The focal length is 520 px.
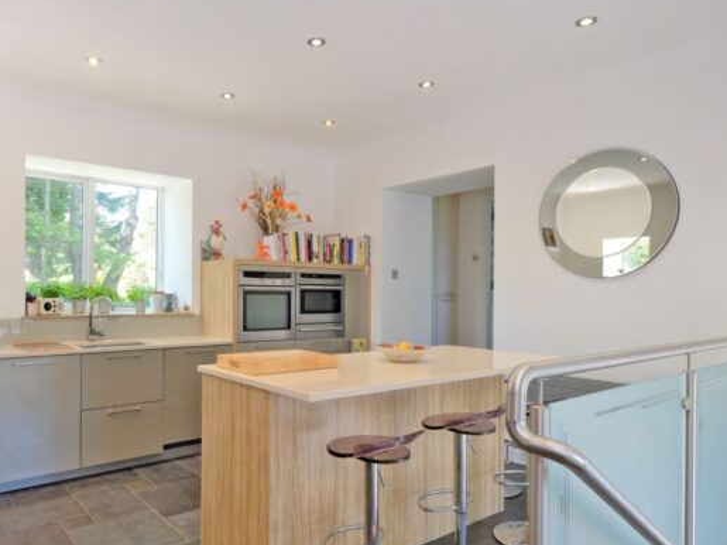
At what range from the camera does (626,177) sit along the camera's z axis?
365 cm

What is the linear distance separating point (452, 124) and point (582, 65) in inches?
43.1

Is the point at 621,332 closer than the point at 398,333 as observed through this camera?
Yes

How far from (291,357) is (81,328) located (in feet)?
7.89

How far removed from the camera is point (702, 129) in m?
3.41

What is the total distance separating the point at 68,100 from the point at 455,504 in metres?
3.86

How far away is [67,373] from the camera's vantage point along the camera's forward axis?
10.5 feet

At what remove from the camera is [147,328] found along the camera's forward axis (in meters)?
4.16

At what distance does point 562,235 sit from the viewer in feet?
12.8

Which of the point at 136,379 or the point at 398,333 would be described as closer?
the point at 136,379

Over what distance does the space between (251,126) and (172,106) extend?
2.64 ft

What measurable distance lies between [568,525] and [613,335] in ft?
7.98

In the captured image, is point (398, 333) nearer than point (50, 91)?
No

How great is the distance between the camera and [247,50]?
10.4 ft

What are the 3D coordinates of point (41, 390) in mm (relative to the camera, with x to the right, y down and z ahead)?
(-2111, 774, 3066)

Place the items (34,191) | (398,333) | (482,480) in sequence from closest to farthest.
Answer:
(482,480)
(34,191)
(398,333)

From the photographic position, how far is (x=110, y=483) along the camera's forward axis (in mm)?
3249

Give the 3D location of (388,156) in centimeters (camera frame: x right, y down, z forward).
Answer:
(20, -111, 510)

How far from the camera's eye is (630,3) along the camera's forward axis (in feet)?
9.76

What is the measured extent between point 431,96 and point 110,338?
316 cm

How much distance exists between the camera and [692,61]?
3.45m

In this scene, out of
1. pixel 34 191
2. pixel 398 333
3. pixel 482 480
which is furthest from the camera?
pixel 398 333

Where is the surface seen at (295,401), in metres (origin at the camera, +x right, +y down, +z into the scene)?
(-0.30, 0.55, 2.14)
